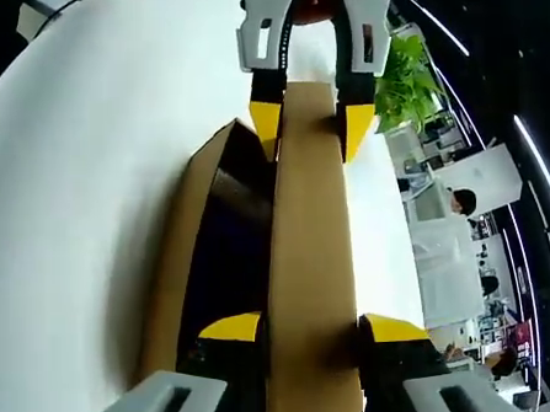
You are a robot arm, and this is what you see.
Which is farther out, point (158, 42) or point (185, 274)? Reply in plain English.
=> Comparing point (185, 274) and point (158, 42), the more distant object is point (158, 42).
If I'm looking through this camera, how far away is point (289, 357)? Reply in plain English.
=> From the look of it, point (289, 357) is 9.6 cm from the camera.
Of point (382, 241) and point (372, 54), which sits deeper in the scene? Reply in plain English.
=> As for point (382, 241) and point (372, 54), the farther away is point (382, 241).
